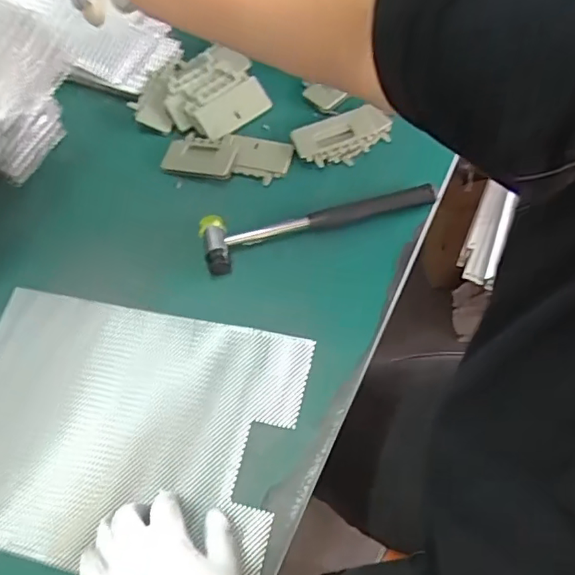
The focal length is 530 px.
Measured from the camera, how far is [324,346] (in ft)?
2.084

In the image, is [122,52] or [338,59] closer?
[338,59]

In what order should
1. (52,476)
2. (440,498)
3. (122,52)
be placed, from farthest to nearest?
(122,52)
(52,476)
(440,498)

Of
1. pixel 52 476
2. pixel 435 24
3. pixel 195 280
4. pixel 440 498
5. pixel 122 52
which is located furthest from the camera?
pixel 122 52

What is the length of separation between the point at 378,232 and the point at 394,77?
232 millimetres

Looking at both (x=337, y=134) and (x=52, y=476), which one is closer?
(x=52, y=476)

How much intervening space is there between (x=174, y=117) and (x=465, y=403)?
1.590ft

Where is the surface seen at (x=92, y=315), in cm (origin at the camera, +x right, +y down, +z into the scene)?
(-20.4, 3.1, 55.1)

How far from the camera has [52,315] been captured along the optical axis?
552 mm

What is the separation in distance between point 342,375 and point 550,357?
1.214ft

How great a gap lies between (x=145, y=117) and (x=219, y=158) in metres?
0.112

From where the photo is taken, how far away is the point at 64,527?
0.446 m

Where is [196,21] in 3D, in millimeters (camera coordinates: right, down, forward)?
(-69, -196, 423)

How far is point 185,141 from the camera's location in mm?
651

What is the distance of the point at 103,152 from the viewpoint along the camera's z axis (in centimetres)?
65.3

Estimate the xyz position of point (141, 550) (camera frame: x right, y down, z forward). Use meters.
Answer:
(-0.109, 0.197, 0.373)

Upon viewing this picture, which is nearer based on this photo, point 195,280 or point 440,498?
point 440,498

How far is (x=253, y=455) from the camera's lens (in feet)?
1.523

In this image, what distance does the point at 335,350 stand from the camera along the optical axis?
63.7cm

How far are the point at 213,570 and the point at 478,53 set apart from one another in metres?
0.379

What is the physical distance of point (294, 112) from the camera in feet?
2.155

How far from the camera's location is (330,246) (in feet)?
1.914

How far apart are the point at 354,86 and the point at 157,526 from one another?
0.369 m
